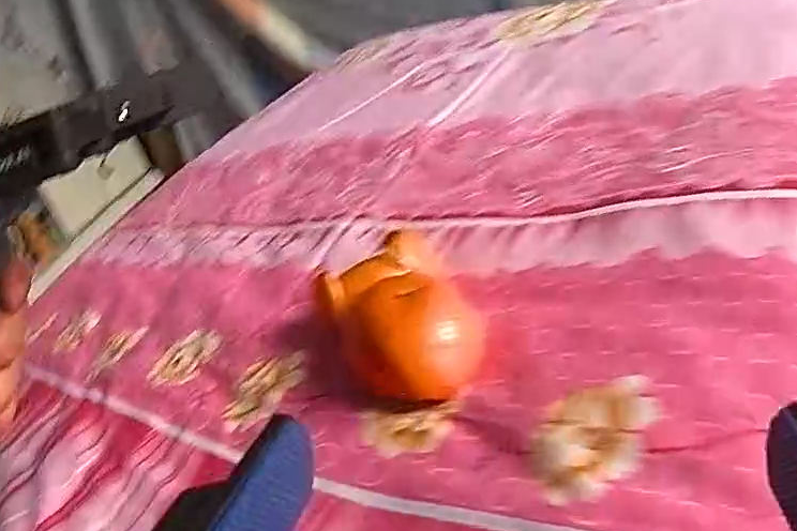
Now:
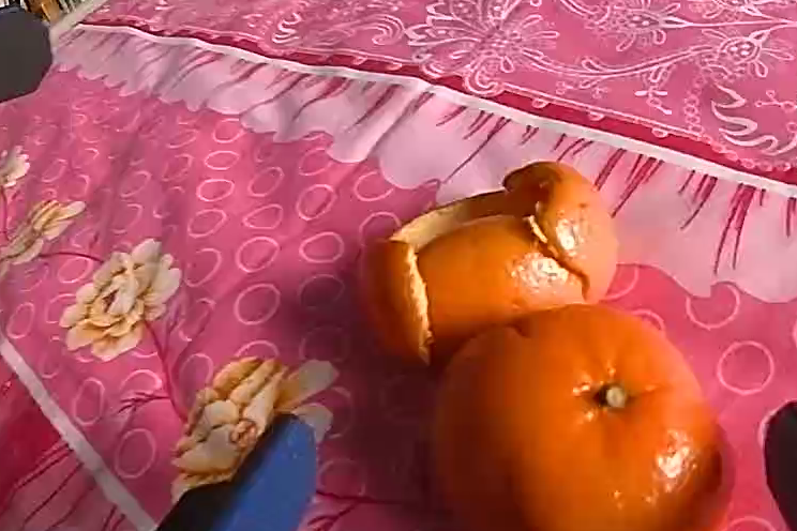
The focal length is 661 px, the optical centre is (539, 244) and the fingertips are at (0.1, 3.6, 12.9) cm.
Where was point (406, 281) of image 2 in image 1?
[331, 293]
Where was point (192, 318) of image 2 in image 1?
[229, 354]
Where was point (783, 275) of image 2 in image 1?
[536, 258]
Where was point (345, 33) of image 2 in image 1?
[300, 205]
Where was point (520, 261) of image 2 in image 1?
[383, 272]
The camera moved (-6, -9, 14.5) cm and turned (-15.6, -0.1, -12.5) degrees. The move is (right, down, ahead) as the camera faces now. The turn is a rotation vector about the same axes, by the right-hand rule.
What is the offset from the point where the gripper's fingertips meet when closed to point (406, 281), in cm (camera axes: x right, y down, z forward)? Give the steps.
Match in image 1: (331, 293)
Lens distortion: small
With the camera's turn undone = (331, 293) rotated by (15.6, 0.1, 12.5) degrees = (341, 65)
Disparity in y = 65 - 281 = -216 px
Pixels from centre = 65 - 244 = -179 px
Depth = (focal length · move down - pixels from centre · move ahead) / disparity = (661 · (-9) - (-179) · 14.5) / (-216) = (-5949 - (-2595.5)) / (-216) = -3353.5 / (-216) = 15.5 cm
Right of the camera = (x - centre x) · depth / focal length = (406 - 539) · 15.5 / 661 = -3.1 cm
Down from the camera = (y - centre y) · depth / focal length = (281 - 244) · 15.5 / 661 = 0.9 cm
From the fingertips = (right, down, depth) - fingertips = (-3.1, 0.9, 15.5) - (0.1, 3.6, 12.9) = (-3.2, -2.7, 2.6) cm
Between the fingers? no
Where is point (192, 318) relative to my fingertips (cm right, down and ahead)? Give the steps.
Match in image 1: (229, 354)
Lens distortion: large, but it has little effect on this depth
With the camera's turn undone = (229, 354) rotated by (15.6, 0.1, 12.5) degrees = (232, 104)
Disparity in y = 104 - 318 = -214 px
Pixels from centre = 104 - 244 = -140 px
Depth = (focal length · move down - pixels from centre · move ahead) / disparity = (661 · (-9) - (-140) · 14.5) / (-214) = (-5949 - (-2030)) / (-214) = -3919 / (-214) = 18.3 cm
Right of the camera ≈ -10.7 cm
Down from the camera ≈ 2.3 cm
From the fingertips = (right, down, depth) - fingertips = (-10.7, 2.3, 18.3) - (0.1, 3.6, 12.9) = (-10.8, -1.3, 5.4) cm
Between the fingers? no
